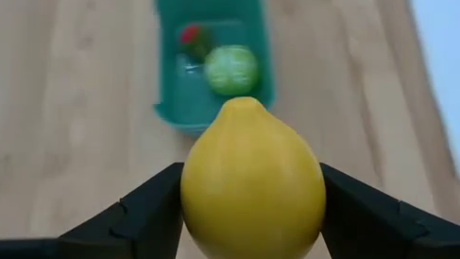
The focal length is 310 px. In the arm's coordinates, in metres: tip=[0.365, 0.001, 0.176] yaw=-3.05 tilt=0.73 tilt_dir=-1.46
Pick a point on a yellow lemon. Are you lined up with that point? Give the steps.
Yellow lemon: pixel (251, 200)
Going straight down, the gripper lands at: (251, 179)
Gap right in the image ≈ -0.001 m
Gap up in the image ≈ -0.011 m
Image right, in the arm's axes = (cos(yaw), sin(yaw)) = (cos(-3.05), sin(-3.05)) = (-0.996, -0.091)
Image up, in the arm's axes = (-sin(yaw), cos(yaw)) = (0.091, -0.996)
Move = gap right * image right + gap up * image up = -0.001 * (-0.996, -0.091) + (-0.011) * (0.091, -0.996) = (0.000, 0.011) m
Target = tip + move = (0.365, 0.001) + (0.000, 0.011) = (0.365, 0.012) m
Distance to move = sqrt(0.000^2 + 0.011^2) = 0.011 m
Lined up (within 0.02 m)? 0.011 < 0.02, so yes
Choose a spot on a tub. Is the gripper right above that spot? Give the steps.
Tub: pixel (210, 50)
Going straight down, the gripper lands at: (251, 179)
Gap right in the image ≈ -0.028 m
Gap up in the image ≈ 0.167 m
Image right, in the arm's axes = (cos(yaw), sin(yaw)) = (cos(-3.05), sin(-3.05)) = (-0.996, -0.091)
Image up, in the arm's axes = (-sin(yaw), cos(yaw)) = (0.091, -0.996)
Move = gap right * image right + gap up * image up = -0.028 * (-0.996, -0.091) + 0.167 * (0.091, -0.996) = (0.043, -0.164) m
Target = tip + move = (0.365, 0.001) + (0.043, -0.164) = (0.408, -0.163) m
Distance to move = sqrt(0.043^2 + (-0.164)^2) = 0.170 m
Lined up (within 0.02 m)? 0.170 >= 0.02, so no
